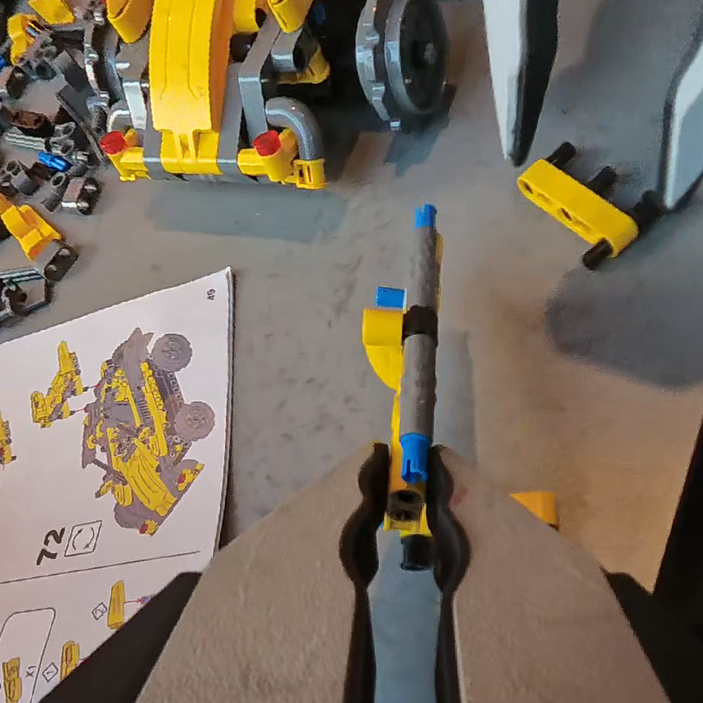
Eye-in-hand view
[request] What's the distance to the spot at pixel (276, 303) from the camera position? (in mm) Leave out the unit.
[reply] 223
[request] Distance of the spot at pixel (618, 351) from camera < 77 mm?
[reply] No
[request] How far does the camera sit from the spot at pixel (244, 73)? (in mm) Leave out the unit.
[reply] 219
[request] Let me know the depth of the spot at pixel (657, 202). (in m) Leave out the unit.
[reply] 0.18
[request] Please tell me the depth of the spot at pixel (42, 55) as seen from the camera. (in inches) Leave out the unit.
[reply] 14
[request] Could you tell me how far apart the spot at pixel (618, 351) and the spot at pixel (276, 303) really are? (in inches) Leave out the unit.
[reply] 4
